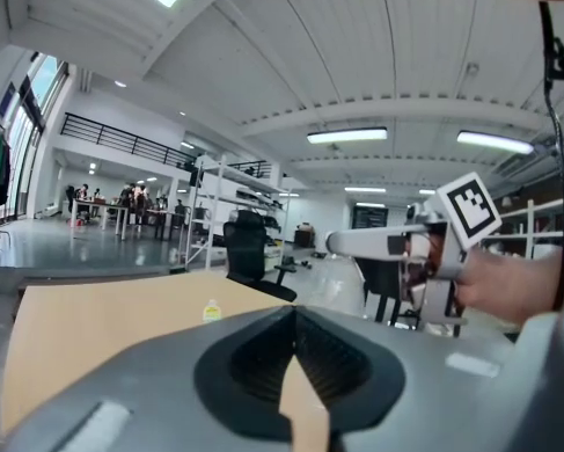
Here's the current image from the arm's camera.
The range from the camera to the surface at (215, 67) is 1.5 metres.
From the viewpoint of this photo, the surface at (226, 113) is 2.5 metres away.
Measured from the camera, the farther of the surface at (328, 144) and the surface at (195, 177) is the surface at (328, 144).
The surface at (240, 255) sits 1.5 metres from the camera.
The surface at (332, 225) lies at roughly 5.6 metres from the camera.
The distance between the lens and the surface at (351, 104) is 1.8 metres.
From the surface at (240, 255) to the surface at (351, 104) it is 2.2 metres.
